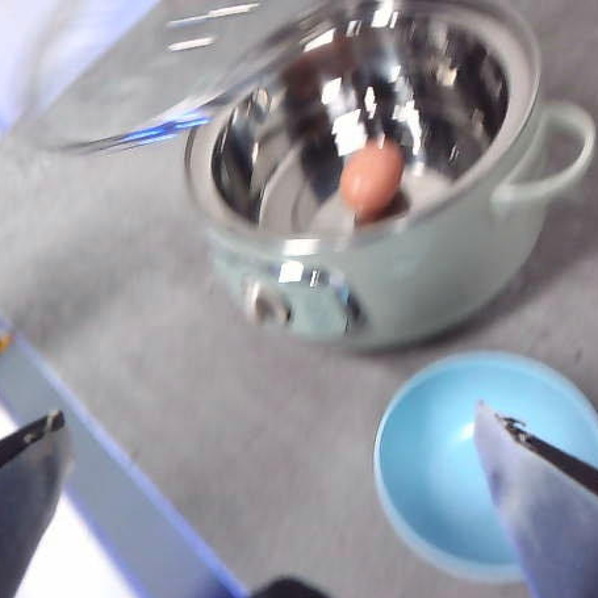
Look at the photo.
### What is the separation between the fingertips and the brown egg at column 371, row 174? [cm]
~31.8 cm

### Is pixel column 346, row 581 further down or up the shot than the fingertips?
down

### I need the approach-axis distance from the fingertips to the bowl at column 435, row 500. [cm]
~17.8 cm

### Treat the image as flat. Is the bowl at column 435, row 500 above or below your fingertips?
below

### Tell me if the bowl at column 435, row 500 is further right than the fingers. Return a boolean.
true

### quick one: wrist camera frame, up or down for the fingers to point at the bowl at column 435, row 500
down

